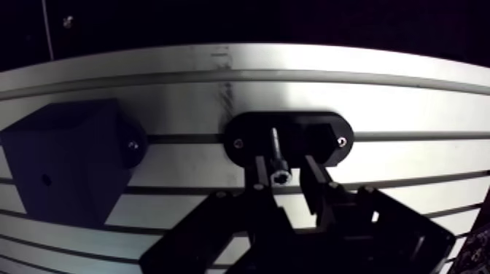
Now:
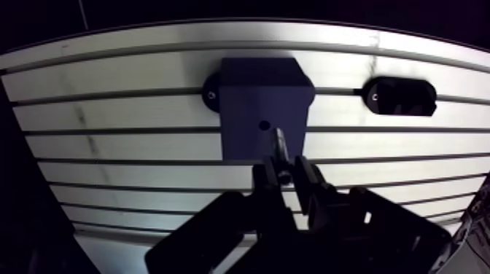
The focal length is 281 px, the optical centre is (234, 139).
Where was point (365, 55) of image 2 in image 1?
[213, 83]
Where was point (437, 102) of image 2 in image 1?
[362, 144]
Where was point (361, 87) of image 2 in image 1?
[219, 131]
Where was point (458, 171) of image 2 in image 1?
hidden
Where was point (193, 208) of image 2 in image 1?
[74, 270]
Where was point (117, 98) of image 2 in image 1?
out of view
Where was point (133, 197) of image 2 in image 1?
[22, 249]
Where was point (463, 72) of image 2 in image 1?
[401, 92]
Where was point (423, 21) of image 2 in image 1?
[313, 21]
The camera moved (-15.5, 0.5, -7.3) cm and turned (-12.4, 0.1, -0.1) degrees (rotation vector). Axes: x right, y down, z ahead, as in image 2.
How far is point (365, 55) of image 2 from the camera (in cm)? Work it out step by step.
Same point in image 1: (213, 83)
Lens distortion: too large to triangulate
Depth ~ 26.5 cm
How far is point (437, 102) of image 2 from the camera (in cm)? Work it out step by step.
Same point in image 1: (362, 144)
Lens distortion: too large to triangulate
Depth ~ 29.2 cm
